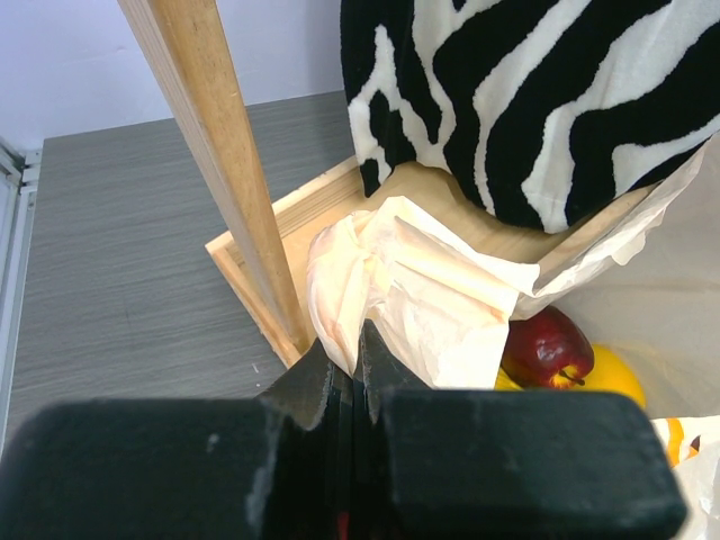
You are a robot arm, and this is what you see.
If I'm looking through this camera, how far away is point x=8, y=234 in meters?

Approx. 0.531 m.

depth from camera for point x=449, y=362
Measure in meters.

Approx. 0.160 m.

Which has the lower depth value, point x=599, y=503 or point x=136, y=342?

Point x=599, y=503.

Find the depth of point x=60, y=450. Measure in meters.

Approx. 0.032 m.

Camera-to-point x=672, y=125 range in meters?

Approx. 0.350 m.

